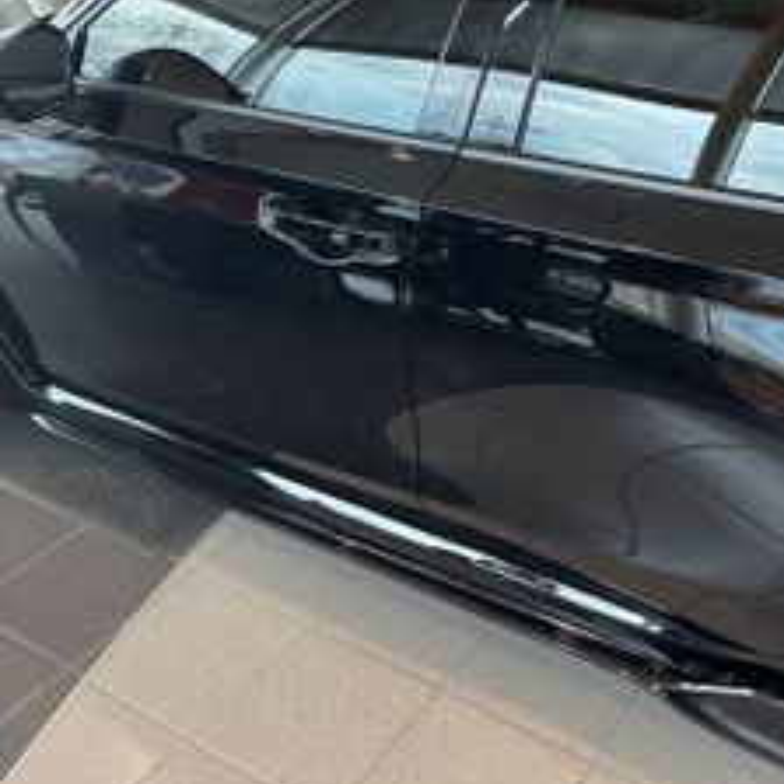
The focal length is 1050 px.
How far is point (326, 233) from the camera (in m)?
1.619
